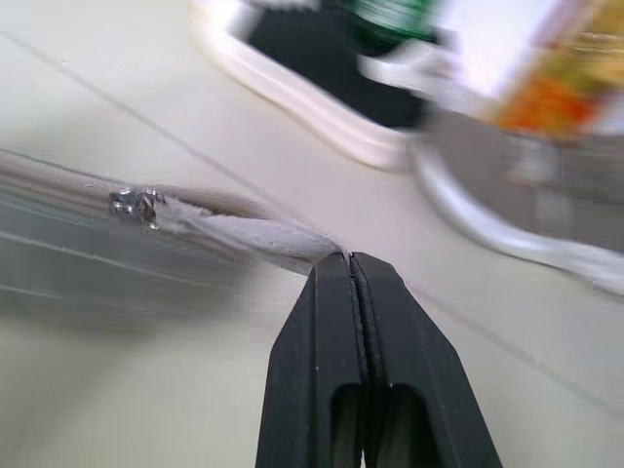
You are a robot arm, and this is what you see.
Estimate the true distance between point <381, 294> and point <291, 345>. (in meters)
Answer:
0.020 meters
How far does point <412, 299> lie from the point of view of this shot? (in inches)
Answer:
2.9 inches
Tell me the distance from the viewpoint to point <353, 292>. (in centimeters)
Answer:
7.6 centimeters
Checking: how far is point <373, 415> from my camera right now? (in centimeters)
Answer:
6.1 centimeters
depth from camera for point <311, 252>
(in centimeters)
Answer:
9.8 centimeters
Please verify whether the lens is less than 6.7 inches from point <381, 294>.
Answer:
yes
